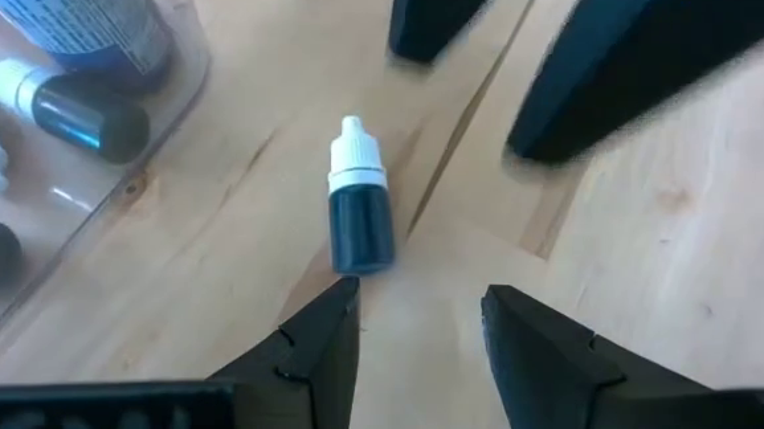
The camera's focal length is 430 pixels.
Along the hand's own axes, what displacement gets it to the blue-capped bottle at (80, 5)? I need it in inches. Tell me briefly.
3.8 inches left, 2.8 inches up and 1.4 inches forward to reach the blue-capped bottle at (80, 5).
